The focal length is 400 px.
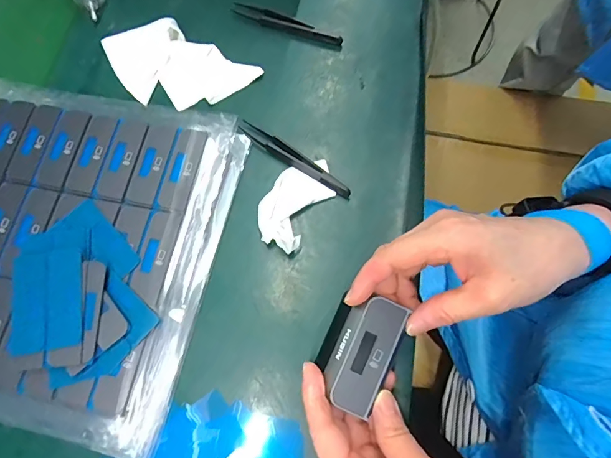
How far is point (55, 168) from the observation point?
1.061 ft

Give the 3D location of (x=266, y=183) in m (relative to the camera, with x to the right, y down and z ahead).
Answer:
(-0.033, -0.038, 0.338)

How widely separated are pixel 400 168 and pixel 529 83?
0.69m

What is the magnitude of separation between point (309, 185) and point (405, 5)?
21.5 centimetres

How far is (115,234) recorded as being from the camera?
12.01 inches

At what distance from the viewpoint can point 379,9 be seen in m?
0.40

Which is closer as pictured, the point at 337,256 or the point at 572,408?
the point at 572,408

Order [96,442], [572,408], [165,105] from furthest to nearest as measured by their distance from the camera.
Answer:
1. [165,105]
2. [96,442]
3. [572,408]

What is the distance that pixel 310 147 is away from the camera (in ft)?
1.14

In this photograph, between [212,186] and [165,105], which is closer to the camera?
[212,186]

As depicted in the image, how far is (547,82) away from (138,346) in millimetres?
913

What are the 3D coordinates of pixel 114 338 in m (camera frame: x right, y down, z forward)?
(-0.135, 0.077, 0.278)

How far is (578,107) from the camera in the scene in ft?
2.78

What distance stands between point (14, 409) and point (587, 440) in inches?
13.68

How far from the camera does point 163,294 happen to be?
0.30 meters

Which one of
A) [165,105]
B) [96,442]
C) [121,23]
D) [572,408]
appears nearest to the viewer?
[572,408]

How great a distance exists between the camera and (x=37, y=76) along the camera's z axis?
0.38 m

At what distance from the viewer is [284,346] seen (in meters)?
0.30

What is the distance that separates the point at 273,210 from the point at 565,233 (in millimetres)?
190

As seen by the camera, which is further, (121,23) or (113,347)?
(121,23)

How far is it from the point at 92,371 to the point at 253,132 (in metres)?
0.22

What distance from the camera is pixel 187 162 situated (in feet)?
1.07

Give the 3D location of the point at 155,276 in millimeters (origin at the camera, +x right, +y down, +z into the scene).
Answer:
(-113, 36, 298)
